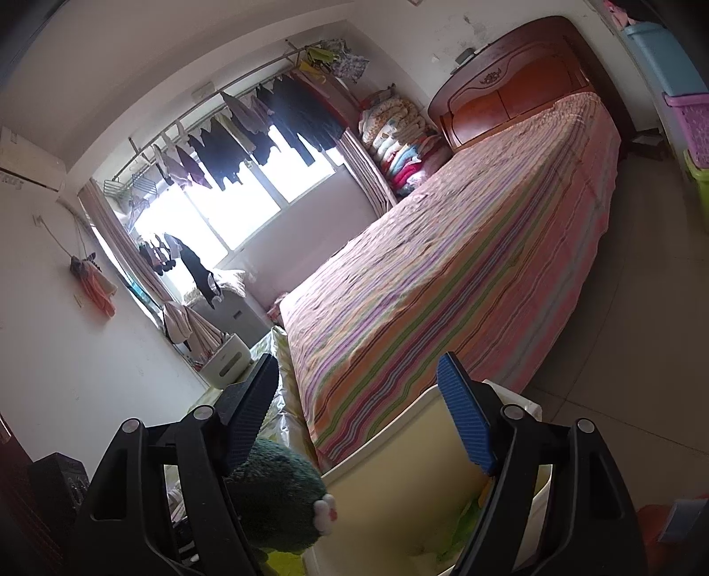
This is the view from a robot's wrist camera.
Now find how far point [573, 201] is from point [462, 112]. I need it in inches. Around 69.0 inches.
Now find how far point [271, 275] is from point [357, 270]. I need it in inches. Around 82.4 inches.
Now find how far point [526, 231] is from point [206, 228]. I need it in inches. Around 113.2 inches.
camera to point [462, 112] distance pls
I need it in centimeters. I'd estimate 179.0 centimeters.
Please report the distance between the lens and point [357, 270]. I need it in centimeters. 88.9 centimeters, roughly.
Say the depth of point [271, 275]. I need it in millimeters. Estimated at 2777 millimeters.
